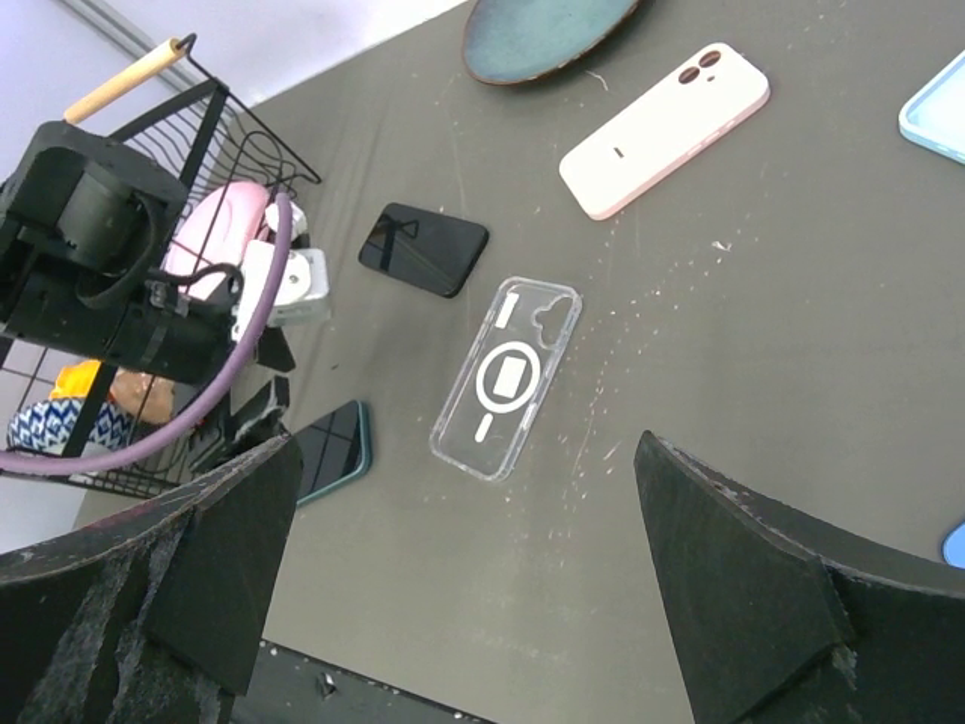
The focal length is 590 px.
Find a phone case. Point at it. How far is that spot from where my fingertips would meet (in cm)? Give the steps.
Where the fingertips would meet: at (467, 447), depth ≈ 14.9 cm
Phone case: at (480, 430), depth ≈ 44.2 cm
Ahead = object depth - fingertip depth = 44.2 - 14.9 = 29.3 cm
Right of the fingertips ≈ 0.2 cm
Down from the fingertips ≈ 2.7 cm
Total distance = √(ahead² + right² + down²) = √(29.3² + 0.2² + 2.7²) = 29.4 cm
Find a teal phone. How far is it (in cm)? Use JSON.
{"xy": [336, 441], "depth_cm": 51.6}
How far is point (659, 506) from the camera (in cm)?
13.1
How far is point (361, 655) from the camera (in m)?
0.426
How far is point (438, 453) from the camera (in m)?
0.455
